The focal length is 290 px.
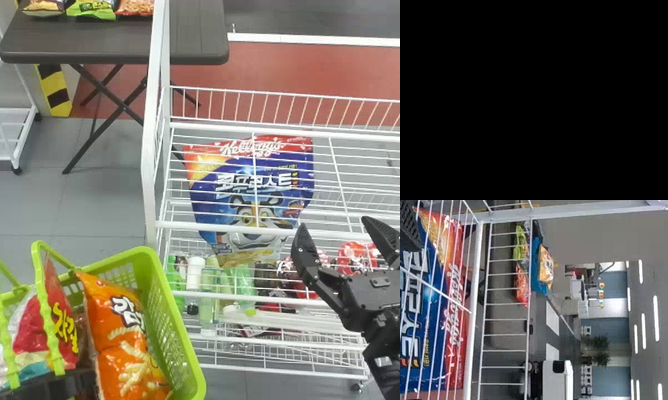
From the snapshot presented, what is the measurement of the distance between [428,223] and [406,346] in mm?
179

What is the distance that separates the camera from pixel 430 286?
0.40 meters

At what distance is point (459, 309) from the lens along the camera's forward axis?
1.558 feet

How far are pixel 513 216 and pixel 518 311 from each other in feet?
2.92

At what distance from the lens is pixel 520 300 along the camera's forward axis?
4.504 ft

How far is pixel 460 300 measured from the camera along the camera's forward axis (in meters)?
0.48

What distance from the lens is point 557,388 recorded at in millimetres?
3871

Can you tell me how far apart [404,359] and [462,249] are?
19.4 centimetres

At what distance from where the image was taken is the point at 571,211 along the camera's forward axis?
0.51m

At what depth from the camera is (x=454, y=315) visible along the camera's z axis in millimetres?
461

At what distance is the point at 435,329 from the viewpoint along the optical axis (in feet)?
1.42

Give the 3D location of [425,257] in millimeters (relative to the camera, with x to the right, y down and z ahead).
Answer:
(-156, -61, 427)

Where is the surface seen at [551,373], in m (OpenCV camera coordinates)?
(0.233, 1.022, 3.928)

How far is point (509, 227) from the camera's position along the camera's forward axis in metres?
1.31

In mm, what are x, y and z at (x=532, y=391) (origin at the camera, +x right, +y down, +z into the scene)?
(-21, 1305, 4032)
